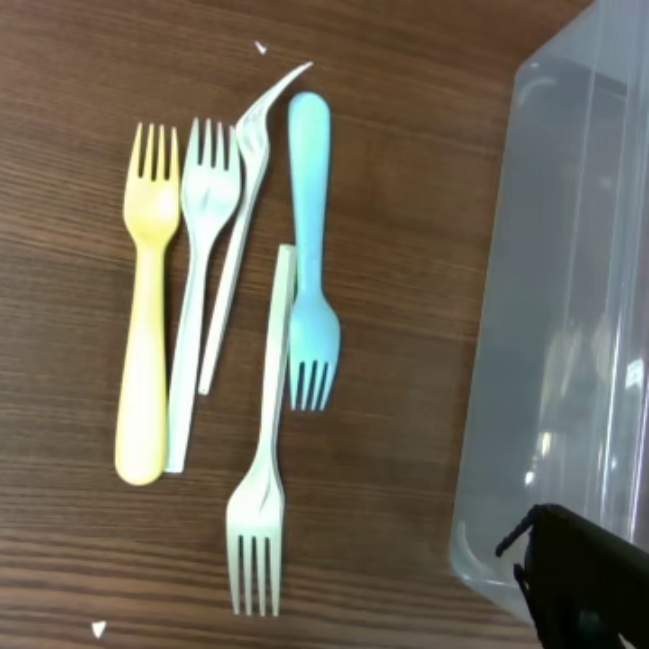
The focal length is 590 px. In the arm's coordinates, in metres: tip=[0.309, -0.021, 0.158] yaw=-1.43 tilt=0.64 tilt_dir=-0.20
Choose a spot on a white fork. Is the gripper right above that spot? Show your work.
White fork: pixel (256, 505)
Going straight down, the gripper lands at: (156, 453)
Gap right in the picture: about 0.046 m
Gap up in the picture: about -0.024 m
Picture right, in the arm's axes = (cos(yaw), sin(yaw)) = (cos(-1.43), sin(-1.43)) = (0.140, -0.990)
Picture up, in the arm's axes = (-sin(yaw), cos(yaw)) = (0.990, 0.140)
Move = gap right * picture right + gap up * picture up = 0.046 * (0.140, -0.990) + (-0.024) * (0.990, 0.140) = (-0.017, -0.049) m
New position = tip + move = (0.309, -0.021) + (-0.017, -0.049) = (0.292, -0.070) m
Length of the move = sqrt((-0.017)^2 + (-0.049)^2) = 0.052 m
Lined up (within 0.02 m)? 0.052 >= 0.02, so no
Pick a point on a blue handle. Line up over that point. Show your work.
Blue handle: pixel (309, 125)
Going straight down, the gripper lands at: (156, 453)
Gap right in the picture: about 0.071 m
Gap up in the picture: about 0.160 m
Picture right, in the arm's axes = (cos(yaw), sin(yaw)) = (cos(-1.43), sin(-1.43)) = (0.140, -0.990)
Picture up, in the arm's axes = (-sin(yaw), cos(yaw)) = (0.990, 0.140)
Move = gap right * picture right + gap up * picture up = 0.071 * (0.140, -0.990) + 0.160 * (0.990, 0.140) = (0.168, -0.048) m
New position = tip + move = (0.309, -0.021) + (0.168, -0.048) = (0.477, -0.069) m
Length of the move = sqrt(0.168^2 + (-0.048)^2) = 0.175 m
Lined up to begin with (within 0.02 m)? 0.175 >= 0.02, so no
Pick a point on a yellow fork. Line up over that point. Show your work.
Yellow fork: pixel (152, 181)
Going straight down, the gripper lands at: (156, 453)
Gap right in the picture: about -0.005 m
Gap up in the picture: about 0.124 m
Picture right, in the arm's axes = (cos(yaw), sin(yaw)) = (cos(-1.43), sin(-1.43)) = (0.140, -0.990)
Picture up, in the arm's axes = (-sin(yaw), cos(yaw)) = (0.990, 0.140)
Move = gap right * picture right + gap up * picture up = -0.005 * (0.140, -0.990) + 0.124 * (0.990, 0.140) = (0.122, 0.022) m
New position = tip + move = (0.309, -0.021) + (0.122, 0.022) = (0.431, 0.001) m
Length of the move = sqrt(0.122^2 + 0.022^2) = 0.124 m
Lined up to begin with (within 0.02 m)? 0.124 >= 0.02, so no
